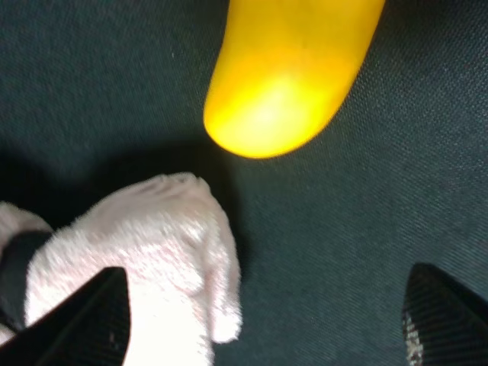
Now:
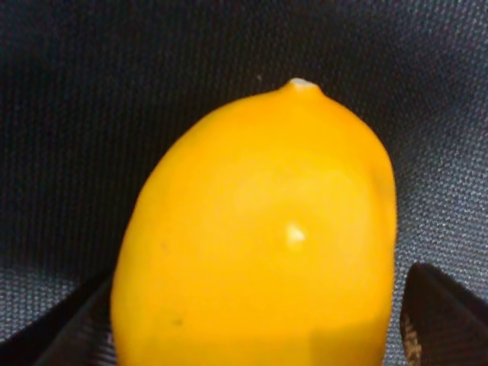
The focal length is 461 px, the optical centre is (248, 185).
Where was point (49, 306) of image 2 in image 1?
out of view
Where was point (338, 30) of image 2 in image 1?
out of view
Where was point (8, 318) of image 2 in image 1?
out of view
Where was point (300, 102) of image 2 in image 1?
out of view
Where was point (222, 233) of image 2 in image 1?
out of view
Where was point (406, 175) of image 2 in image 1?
out of view
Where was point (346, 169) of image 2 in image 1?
out of view
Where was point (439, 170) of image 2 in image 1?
out of view
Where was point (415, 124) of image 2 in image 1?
out of view
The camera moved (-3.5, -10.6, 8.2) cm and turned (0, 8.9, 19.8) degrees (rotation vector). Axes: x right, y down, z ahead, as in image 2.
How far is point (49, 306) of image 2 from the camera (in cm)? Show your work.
Match in image 1: out of view, so can't triangulate
Depth by eye ≈ 13.4 cm
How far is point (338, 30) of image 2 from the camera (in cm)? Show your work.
Match in image 1: out of view, so can't triangulate
Depth by eye ≈ 11.9 cm
